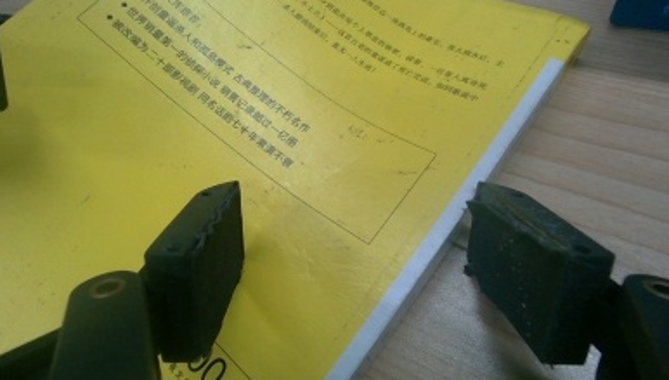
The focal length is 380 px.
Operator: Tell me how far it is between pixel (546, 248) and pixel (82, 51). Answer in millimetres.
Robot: 174
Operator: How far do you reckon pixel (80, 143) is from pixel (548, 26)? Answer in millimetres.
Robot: 170
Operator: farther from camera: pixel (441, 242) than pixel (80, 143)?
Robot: nope
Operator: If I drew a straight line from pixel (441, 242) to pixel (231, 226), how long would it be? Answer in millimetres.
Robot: 58
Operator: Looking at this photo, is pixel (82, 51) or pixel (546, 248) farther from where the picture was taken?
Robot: pixel (82, 51)
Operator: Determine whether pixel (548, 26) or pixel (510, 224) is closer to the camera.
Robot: pixel (510, 224)
